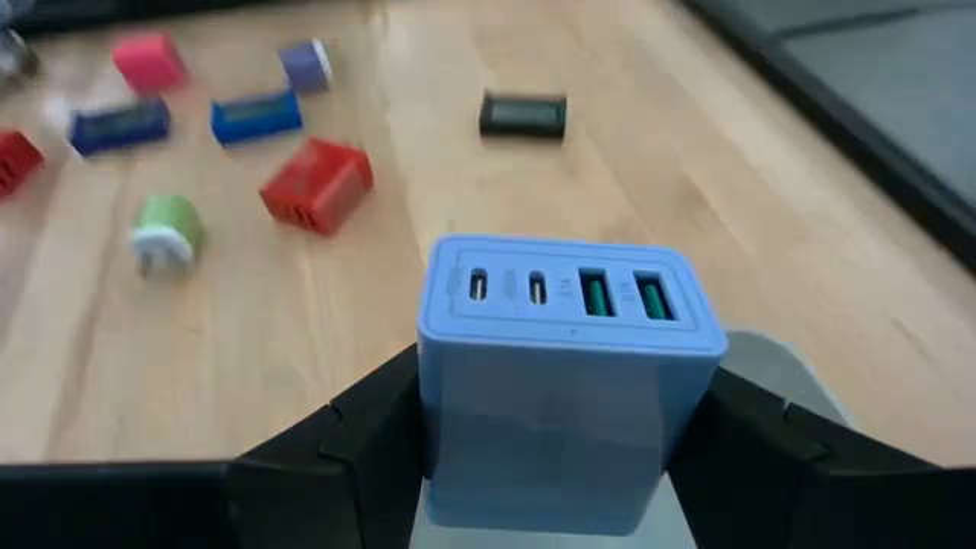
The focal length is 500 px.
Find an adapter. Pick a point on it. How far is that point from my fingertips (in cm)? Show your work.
Where the fingertips would meet: pixel (538, 362), depth ≈ 10.9 cm
Adapter: pixel (571, 336), depth ≈ 7.0 cm
Ahead = object depth − fingertip depth = 7.0 − 10.9 = -3.9 cm
Right of the fingertips ≈ 0.1 cm
Down from the fingertips ≈ -1.0 cm
Total distance = √(ahead² + right² + down²) = √((-3.9)² + 0.1² + (-1.0)²) = 4.0 cm
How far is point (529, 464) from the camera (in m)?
0.09
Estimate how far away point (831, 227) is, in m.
0.30
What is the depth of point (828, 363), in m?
0.25
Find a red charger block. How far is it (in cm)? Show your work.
Location: (313, 192)
Edge pixels: (287, 222), (354, 149)
Span in pixels = √((354 − 287)² + (222 − 149)²) = 99 px
Physical span ≈ 6.2 cm
Distance = focal length × physical span ÷ span in pixels = 500 × 6.2 ÷ 99 = 31.3 cm
